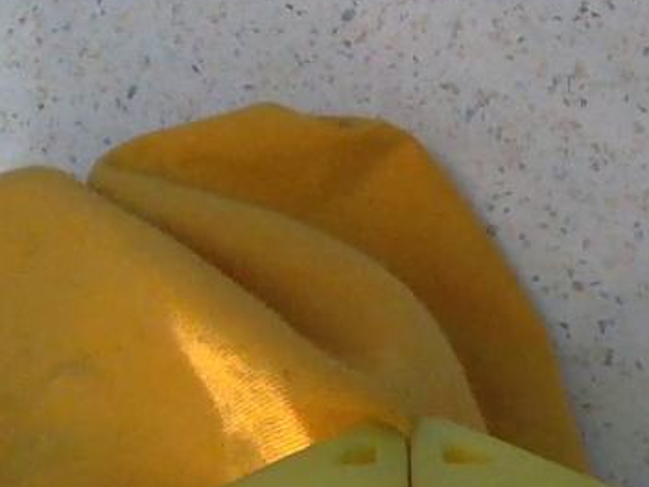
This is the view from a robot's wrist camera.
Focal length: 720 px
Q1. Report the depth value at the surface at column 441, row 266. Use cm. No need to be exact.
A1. It's 20 centimeters away.

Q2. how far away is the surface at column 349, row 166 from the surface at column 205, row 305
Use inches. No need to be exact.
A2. roughly 3 inches

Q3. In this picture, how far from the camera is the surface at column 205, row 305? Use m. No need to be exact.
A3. I'd estimate 0.15 meters.

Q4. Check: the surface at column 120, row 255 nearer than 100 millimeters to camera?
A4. No

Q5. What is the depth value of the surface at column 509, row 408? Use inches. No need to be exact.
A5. 8 inches from the camera.

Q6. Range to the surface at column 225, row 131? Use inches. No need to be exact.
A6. It's 9 inches away.

